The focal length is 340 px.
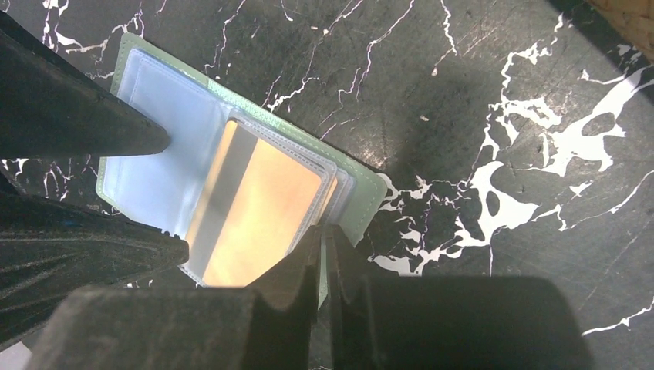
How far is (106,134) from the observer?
0.157 metres

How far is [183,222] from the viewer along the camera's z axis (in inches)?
7.30

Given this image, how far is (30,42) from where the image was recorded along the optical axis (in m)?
0.128

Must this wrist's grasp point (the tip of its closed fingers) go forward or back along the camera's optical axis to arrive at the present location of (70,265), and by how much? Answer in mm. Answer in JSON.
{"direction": "back", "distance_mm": 42}

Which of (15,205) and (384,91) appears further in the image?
(384,91)

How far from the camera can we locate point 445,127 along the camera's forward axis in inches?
5.17

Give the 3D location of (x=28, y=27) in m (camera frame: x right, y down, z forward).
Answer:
(-0.183, -0.099, 0.203)

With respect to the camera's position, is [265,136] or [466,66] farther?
[265,136]

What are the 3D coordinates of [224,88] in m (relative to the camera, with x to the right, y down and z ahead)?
(-0.050, -0.049, 0.163)

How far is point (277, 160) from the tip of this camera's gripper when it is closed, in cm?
3.5

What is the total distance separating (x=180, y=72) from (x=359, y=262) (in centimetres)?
13.6

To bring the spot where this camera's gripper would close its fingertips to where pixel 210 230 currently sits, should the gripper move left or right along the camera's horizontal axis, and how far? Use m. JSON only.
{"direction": "left", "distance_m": 0.054}

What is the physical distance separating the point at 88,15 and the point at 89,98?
0.077 meters

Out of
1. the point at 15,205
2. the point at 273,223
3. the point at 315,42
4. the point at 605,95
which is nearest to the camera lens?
the point at 15,205

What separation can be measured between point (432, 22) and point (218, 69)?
0.100 metres

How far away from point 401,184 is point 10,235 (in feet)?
0.421

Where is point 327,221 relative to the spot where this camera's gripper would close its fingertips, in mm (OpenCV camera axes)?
(8, -2, 7)

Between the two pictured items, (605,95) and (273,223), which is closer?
(605,95)

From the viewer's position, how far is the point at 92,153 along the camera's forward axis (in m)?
0.162

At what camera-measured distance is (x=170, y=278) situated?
0.212 metres

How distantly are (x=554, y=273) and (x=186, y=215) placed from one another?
0.577ft

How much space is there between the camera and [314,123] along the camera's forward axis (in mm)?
151

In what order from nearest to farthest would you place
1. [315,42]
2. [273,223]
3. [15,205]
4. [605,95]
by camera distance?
[15,205], [605,95], [315,42], [273,223]

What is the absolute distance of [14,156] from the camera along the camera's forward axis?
0.482 feet

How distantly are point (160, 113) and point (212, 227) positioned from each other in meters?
0.065

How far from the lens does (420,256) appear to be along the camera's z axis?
14.8cm

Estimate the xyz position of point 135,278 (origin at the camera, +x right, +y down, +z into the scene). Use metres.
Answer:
(-0.076, 0.035, 0.130)
